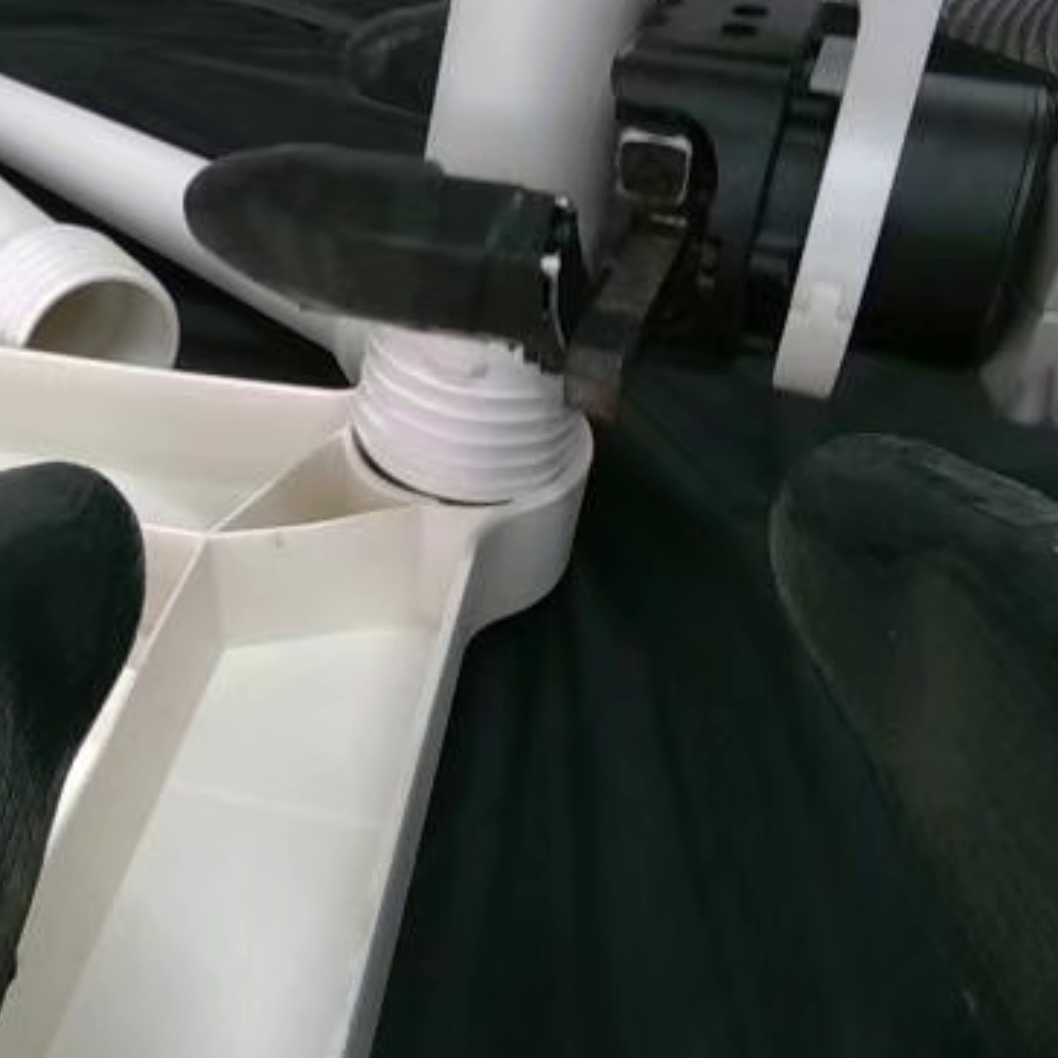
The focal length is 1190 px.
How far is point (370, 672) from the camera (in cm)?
25.7
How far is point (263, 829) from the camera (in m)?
0.23
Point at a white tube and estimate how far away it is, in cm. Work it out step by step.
Position in the image: (97, 161)
Edge pixels: (81, 207), (128, 130)
Span in pixels = sqrt((128 - 81)**2 + (207 - 130)**2) = 90 px
Physical span ~ 3.3 cm
Depth = focal length * physical span / span in pixels = 1190 * 3.3 / 90 = 43.6 cm
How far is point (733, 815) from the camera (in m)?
0.26
